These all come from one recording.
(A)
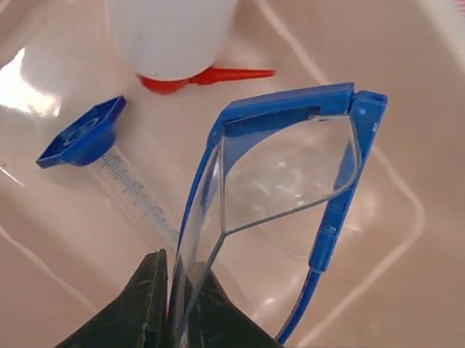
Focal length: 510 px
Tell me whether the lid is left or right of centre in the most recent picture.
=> left
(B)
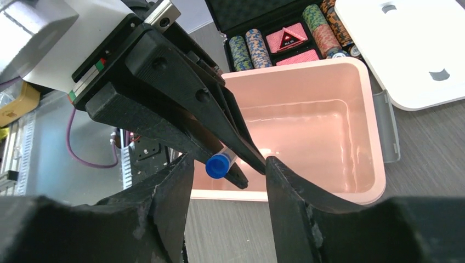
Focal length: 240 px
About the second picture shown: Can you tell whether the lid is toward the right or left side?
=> right
